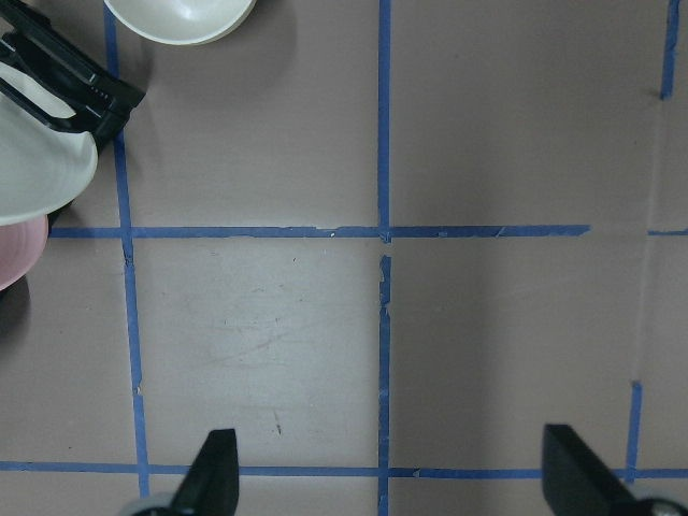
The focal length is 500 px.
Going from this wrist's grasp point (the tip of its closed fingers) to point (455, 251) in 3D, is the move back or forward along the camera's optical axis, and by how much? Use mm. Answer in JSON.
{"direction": "forward", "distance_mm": 298}

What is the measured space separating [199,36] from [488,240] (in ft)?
0.999

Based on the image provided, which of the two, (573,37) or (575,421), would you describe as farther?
(575,421)

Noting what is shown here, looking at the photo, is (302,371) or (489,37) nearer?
(489,37)

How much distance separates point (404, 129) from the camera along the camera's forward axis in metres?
0.443

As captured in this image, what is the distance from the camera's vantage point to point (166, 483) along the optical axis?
505 mm

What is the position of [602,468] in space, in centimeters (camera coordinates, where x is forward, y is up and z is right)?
(11.9, -5.0, 6.1)

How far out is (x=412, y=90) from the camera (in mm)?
438

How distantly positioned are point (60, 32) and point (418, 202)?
35.2 cm

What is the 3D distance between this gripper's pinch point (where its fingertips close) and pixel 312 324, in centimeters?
31.7

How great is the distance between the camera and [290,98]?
17.42 inches

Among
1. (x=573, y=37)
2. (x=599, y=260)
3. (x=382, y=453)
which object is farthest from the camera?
(x=382, y=453)

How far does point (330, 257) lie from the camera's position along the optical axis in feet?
1.521

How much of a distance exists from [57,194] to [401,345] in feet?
1.044

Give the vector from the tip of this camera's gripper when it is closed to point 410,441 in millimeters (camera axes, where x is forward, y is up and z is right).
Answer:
(329, -120, 50)

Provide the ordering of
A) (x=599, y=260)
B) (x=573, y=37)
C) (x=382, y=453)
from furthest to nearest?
(x=382, y=453) > (x=599, y=260) > (x=573, y=37)

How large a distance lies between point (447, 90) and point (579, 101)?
115mm

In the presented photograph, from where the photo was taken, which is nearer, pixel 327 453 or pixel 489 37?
pixel 489 37

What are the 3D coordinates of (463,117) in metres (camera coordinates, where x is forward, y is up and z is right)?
(0.440, 0.126, 0.103)

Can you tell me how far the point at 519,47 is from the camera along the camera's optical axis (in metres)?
0.429

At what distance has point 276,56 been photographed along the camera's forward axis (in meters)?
0.437

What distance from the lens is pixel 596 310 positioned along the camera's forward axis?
0.462m

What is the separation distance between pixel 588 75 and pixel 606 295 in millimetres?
196

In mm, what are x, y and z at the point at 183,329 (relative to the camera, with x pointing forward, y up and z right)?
(479, -67, -157)

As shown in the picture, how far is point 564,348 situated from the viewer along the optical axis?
1.539ft

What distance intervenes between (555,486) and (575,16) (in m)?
0.418

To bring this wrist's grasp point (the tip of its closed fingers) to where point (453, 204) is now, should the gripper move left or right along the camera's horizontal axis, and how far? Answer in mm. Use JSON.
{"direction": "right", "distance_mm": 84}
